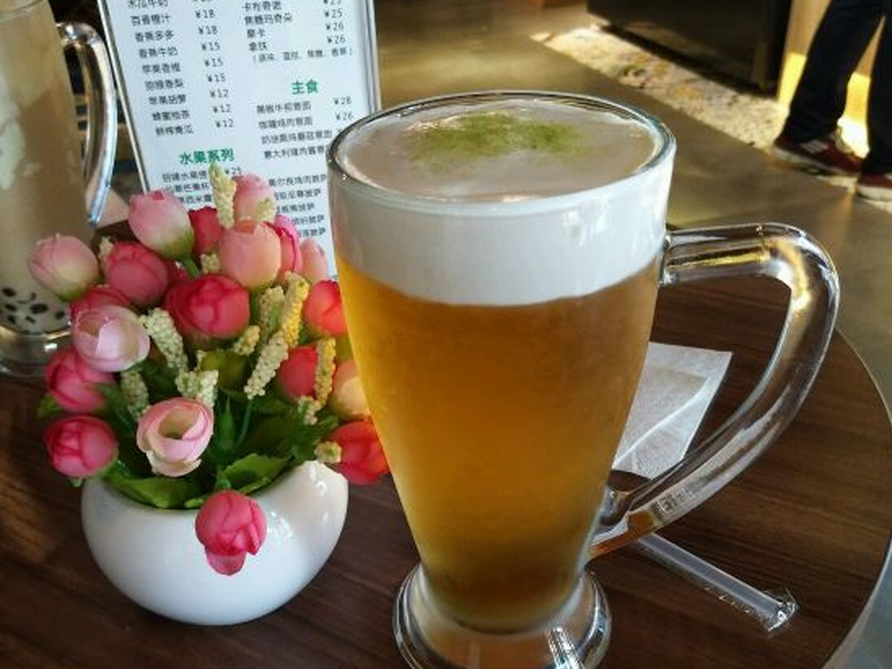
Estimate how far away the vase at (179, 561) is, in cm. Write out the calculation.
Edge pixels: (84, 536), (348, 512)
Actual size across the line of sight ≈ 10.4 cm
Size in the image = √((348 - 84)² + (536 - 512)²) = 265 px
Focal length ≈ 860 px
Distance from the camera = focal length · actual size / size in the image = 860 · 10.4 / 265 = 33.8 cm
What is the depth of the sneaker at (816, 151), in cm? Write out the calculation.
Edge pixels: (776, 156), (860, 156)
Actual size across the line of sight ≈ 25.8 cm
Size in the image = 860 - 776 = 84 px
Distance from the camera = focal length · actual size / size in the image = 860 · 25.8 / 84 = 264.1 cm
